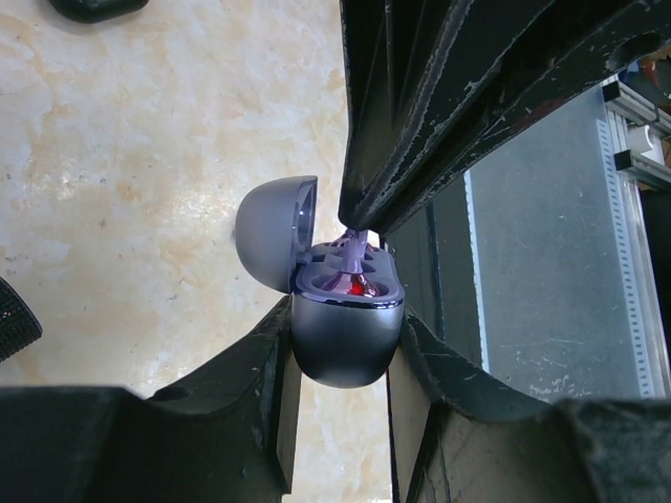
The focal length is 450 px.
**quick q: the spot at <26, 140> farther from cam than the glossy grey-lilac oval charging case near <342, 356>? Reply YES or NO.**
YES

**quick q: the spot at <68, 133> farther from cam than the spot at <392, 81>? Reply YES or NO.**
YES

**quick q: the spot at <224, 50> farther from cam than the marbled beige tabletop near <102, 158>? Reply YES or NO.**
YES

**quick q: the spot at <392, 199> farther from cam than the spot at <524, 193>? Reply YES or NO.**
NO

